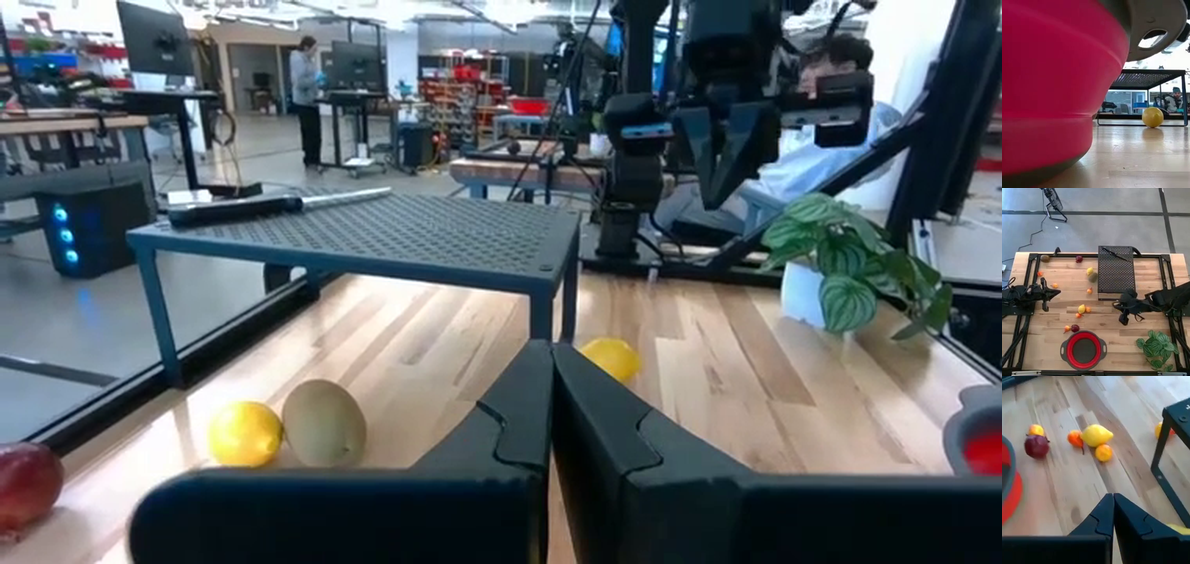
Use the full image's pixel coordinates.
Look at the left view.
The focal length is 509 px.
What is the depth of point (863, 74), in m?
0.346
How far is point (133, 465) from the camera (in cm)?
36.8
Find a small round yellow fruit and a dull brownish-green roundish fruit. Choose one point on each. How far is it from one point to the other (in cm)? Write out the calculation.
Small round yellow fruit: pixel (243, 434), depth ≈ 36.0 cm
Dull brownish-green roundish fruit: pixel (323, 425), depth ≈ 37.0 cm
Gap across the image ≈ 5.4 cm
Depth gap = 37.0 - 36.0 = 1.0 cm
Total distance = sqrt(gap across the image^2 + depth gap^2) = sqrt(5.4^2 + 1.0^2) = 5.5 cm
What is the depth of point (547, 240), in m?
0.434
